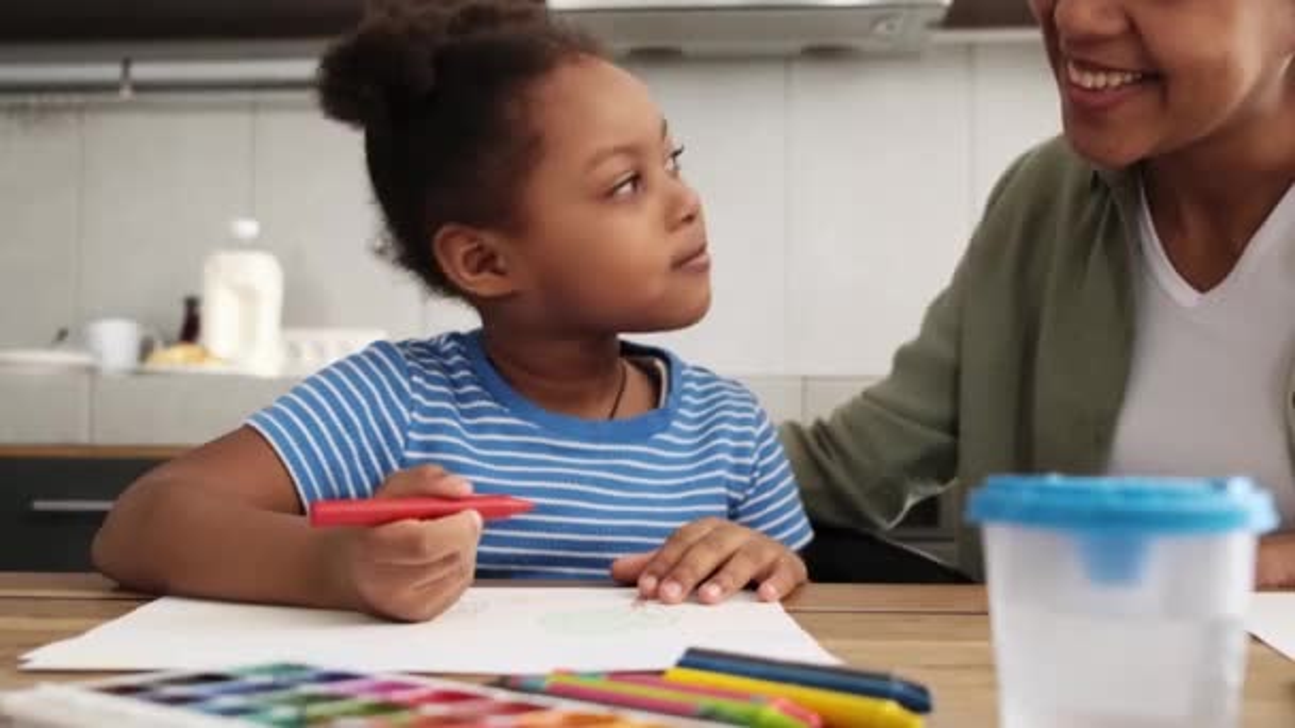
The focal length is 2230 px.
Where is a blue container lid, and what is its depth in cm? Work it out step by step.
Location: (1123, 503)
Edge pixels: (970, 501), (1274, 509)
Span in the image = sqrt((1274 - 970)^2 + (509 - 501)^2) = 304 px
Actual span ≈ 9.1 cm
Depth = focal length * actual span / span in the image = 2230 * 9.1 / 304 = 66.8 cm
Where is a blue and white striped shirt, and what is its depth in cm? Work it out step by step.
Location: (539, 452)
Edge pixels: (258, 414), (795, 490)
Span in the image = sqrt((795 - 258)^2 + (490 - 414)^2) = 542 px
Actual span ≈ 29.8 cm
Depth = focal length * actual span / span in the image = 2230 * 29.8 / 542 = 122.6 cm
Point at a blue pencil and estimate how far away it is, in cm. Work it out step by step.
Location: (812, 677)
Edge pixels: (680, 658), (929, 697)
Span in the image = sqrt((929 - 680)^2 + (697 - 658)^2) = 252 px
Actual span ≈ 8.5 cm
Depth = focal length * actual span / span in the image = 2230 * 8.5 / 252 = 75.2 cm
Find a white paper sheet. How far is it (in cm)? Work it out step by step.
Location: (439, 639)
Edge pixels: (24, 658), (804, 633)
Span in the image = sqrt((804 - 24)^2 + (658 - 633)^2) = 780 px
Actual span ≈ 32.0 cm
Depth = focal length * actual span / span in the image = 2230 * 32.0 / 780 = 91.5 cm
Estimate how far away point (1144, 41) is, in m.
1.184
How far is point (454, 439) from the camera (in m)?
1.221
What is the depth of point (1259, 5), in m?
1.201
